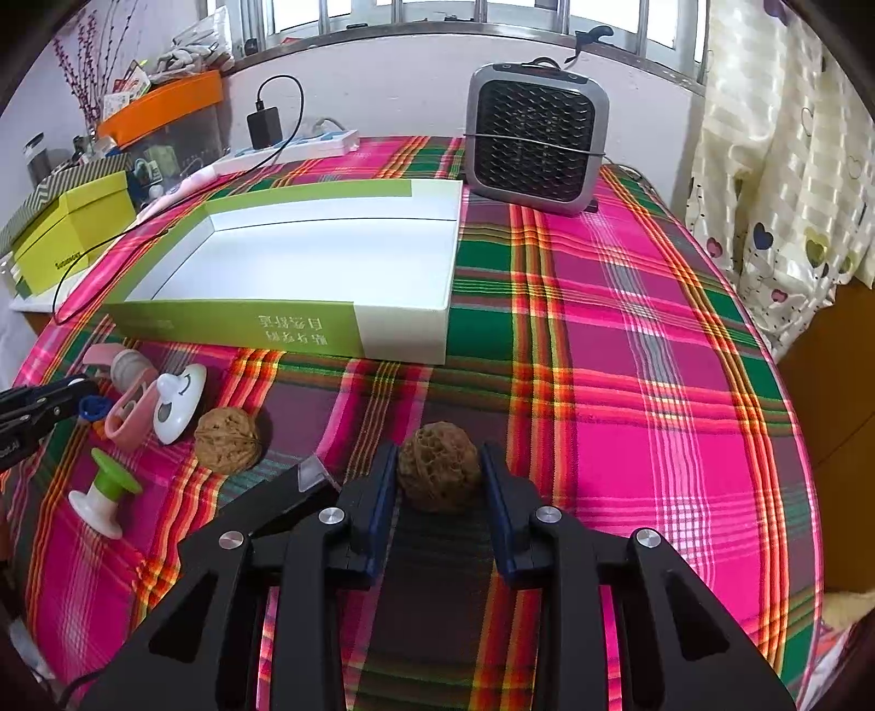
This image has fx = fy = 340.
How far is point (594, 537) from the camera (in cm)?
7.1
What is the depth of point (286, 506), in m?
0.088
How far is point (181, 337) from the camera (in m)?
0.158
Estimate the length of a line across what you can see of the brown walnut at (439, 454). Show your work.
Physical size ~ 3.1 cm
Edges: (439, 421), (439, 512)
Size in the image = 512 - 421 = 91 px
